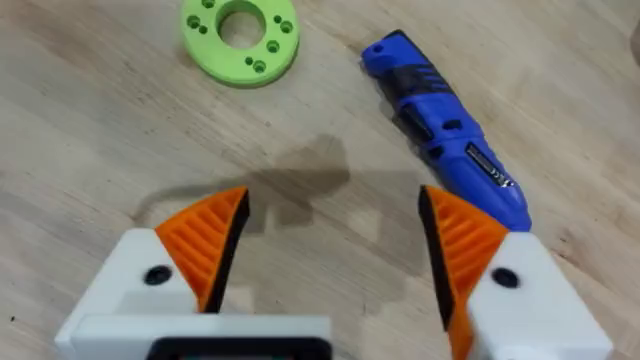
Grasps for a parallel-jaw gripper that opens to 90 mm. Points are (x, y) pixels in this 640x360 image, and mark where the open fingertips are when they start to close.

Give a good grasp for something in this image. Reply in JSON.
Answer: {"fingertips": [[406, 171], [474, 106]]}

